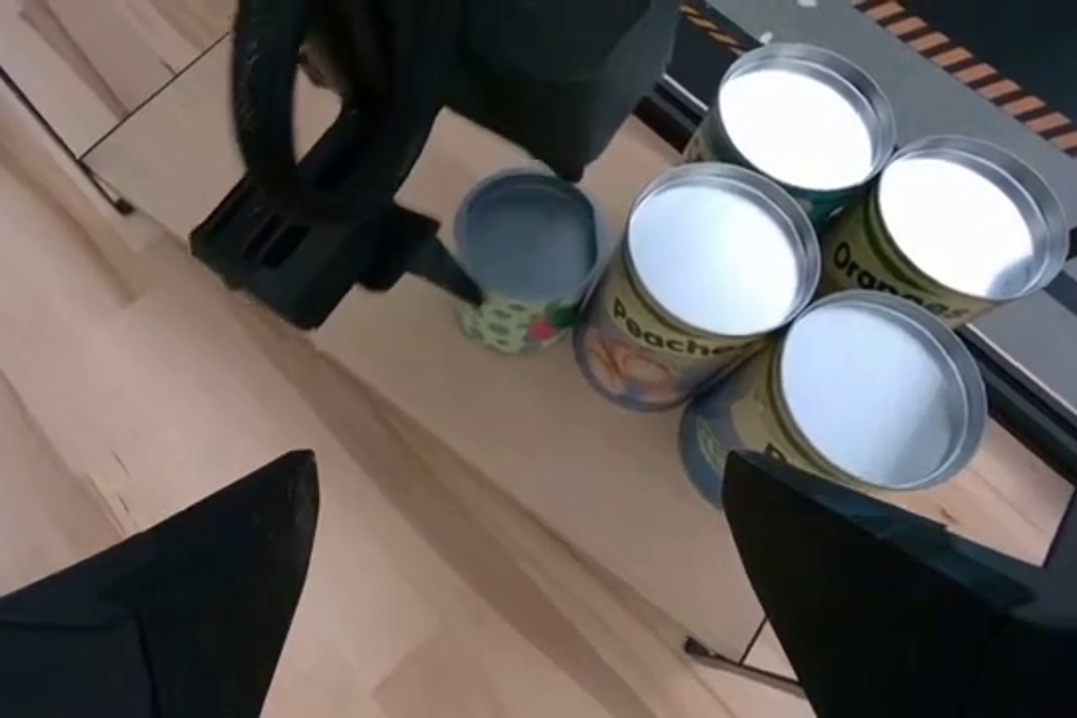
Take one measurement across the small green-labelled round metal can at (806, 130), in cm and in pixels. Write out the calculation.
Actual size ~ 6.9 cm
Endpoints: (720, 87), (881, 168)
Apparent size = sqrt((881 - 720)**2 + (168 - 87)**2) = 180 px
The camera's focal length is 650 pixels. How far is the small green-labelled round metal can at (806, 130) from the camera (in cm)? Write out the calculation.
Depth = focal length * actual size / apparent size = 650 * 6.9 / 180 = 24.9 cm
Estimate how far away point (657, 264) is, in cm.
22.9
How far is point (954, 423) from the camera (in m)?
0.209
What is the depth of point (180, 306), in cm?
36.5
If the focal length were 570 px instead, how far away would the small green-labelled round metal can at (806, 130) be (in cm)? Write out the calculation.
Depth = focal length * actual size / apparent size = 570 * 6.9 / 180 = 21.9 cm
